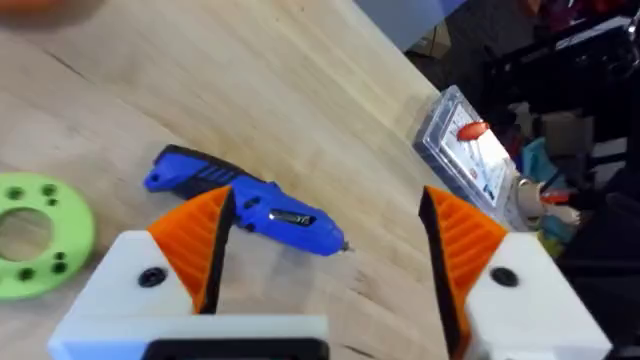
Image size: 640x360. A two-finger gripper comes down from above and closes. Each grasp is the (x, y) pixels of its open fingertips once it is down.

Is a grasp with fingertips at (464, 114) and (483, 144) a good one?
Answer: Yes

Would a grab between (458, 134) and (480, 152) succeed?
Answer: No

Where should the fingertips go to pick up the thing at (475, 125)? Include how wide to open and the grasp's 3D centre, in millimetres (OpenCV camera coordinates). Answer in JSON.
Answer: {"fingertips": [[464, 118], [479, 145]], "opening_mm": 48, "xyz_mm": [227, -66, 561]}

